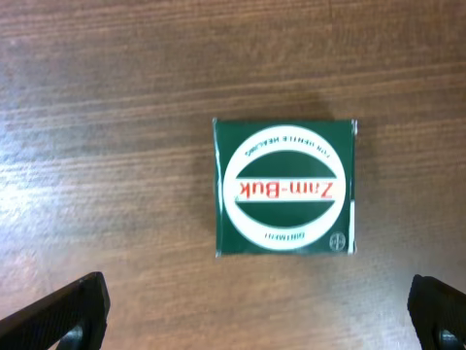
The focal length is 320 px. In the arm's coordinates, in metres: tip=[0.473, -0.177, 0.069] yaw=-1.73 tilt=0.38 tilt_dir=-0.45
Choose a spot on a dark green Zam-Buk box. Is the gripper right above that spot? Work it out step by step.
Dark green Zam-Buk box: at (283, 191)
Where the gripper would land: (255, 242)
Gap right in the picture ~ 0.013 m
Gap up in the picture ~ 0.023 m
Picture right, in the arm's axes = (cos(yaw), sin(yaw)) = (cos(-1.73), sin(-1.73)) = (-0.159, -0.987)
Picture up, in the arm's axes = (-sin(yaw), cos(yaw)) = (0.987, -0.159)
Move = gap right * picture right + gap up * picture up = 0.013 * (-0.159, -0.987) + 0.023 * (0.987, -0.159) = (0.021, -0.016) m
Target = tip + move = (0.473, -0.177) + (0.021, -0.016) = (0.494, -0.193) m
Length of the move = sqrt(0.021**2 + (-0.016)**2) = 0.026 m
Lined up (within 0.02 m)? 0.026 >= 0.02, so no
